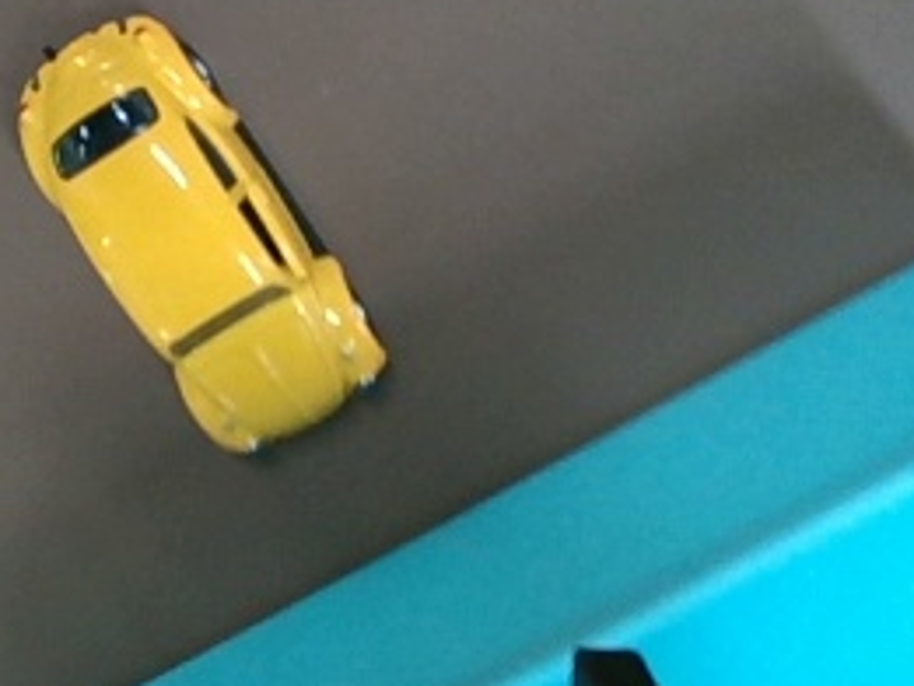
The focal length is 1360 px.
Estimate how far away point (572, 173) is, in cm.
31.6
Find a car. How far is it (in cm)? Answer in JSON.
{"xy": [190, 232], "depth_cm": 30.1}
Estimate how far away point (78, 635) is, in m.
0.346
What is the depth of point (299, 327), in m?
0.310
